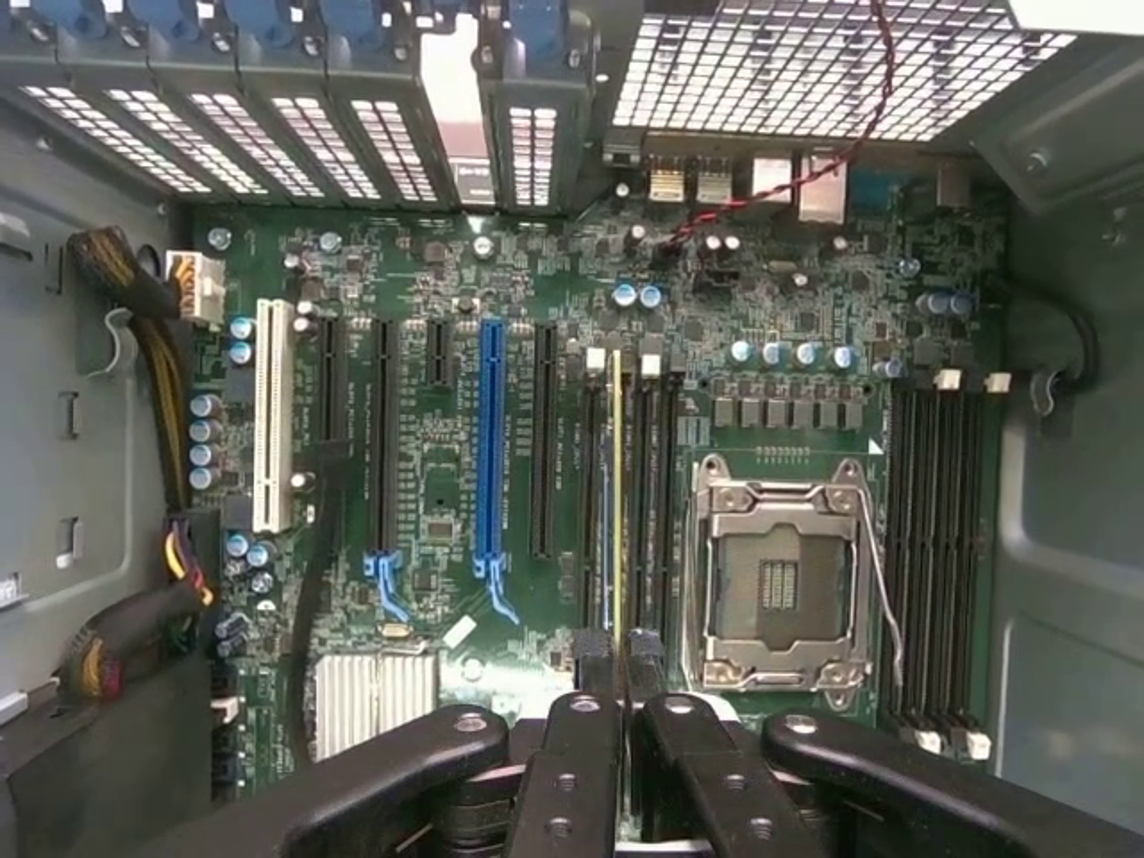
the CPU socket span across (centimeters)	7.5
